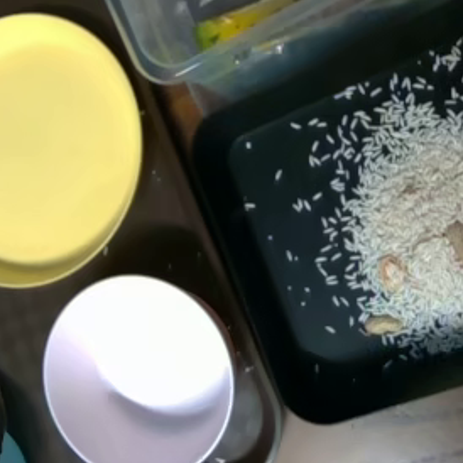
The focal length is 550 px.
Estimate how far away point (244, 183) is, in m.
0.35
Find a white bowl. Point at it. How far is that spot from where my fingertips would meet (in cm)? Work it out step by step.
Where the fingertips would meet: at (250, 422), depth ≈ 9.5 cm
White bowl: at (139, 369), depth ≈ 36.1 cm
Ahead = object depth − fingertip depth = 36.1 − 9.5 = 26.6 cm
Right of the fingertips ≈ -7.4 cm
Down from the fingertips ≈ 6.3 cm
Straight-line distance = √(ahead² + right² + down²) = √(26.6² + (-7.4)² + 6.3²) = 28.3 cm
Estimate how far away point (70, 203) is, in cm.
37.8
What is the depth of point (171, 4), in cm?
33.6
